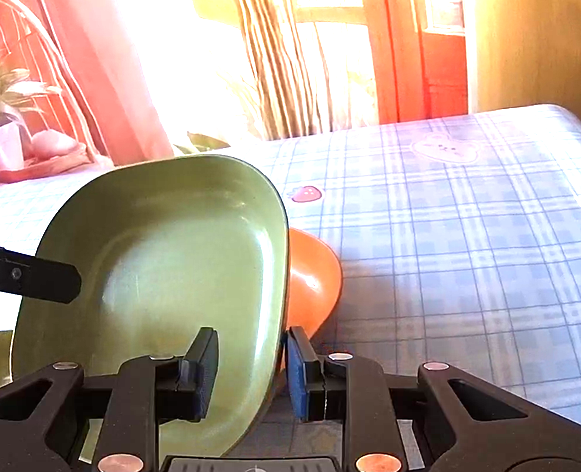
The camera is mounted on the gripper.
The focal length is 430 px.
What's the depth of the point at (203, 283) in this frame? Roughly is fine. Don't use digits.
One hundred seventy-two millimetres
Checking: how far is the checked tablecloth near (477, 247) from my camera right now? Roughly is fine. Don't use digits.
Two hundred seventy-nine millimetres
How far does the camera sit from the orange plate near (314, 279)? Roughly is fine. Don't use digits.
Two hundred sixty millimetres
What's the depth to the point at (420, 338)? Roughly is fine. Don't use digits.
Two hundred thirty-six millimetres
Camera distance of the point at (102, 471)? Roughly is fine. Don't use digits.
Fifty-three millimetres
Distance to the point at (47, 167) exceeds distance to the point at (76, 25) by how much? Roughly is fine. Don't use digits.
One hundred sixty-two millimetres
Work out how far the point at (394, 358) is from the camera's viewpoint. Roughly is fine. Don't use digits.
Two hundred thirty millimetres
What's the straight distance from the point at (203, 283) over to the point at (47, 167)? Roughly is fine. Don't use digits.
Six hundred two millimetres
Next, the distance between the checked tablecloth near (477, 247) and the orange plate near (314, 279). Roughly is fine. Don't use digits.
One hundred fifteen millimetres
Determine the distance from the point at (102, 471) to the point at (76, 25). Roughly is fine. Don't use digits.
Five hundred seventy-seven millimetres
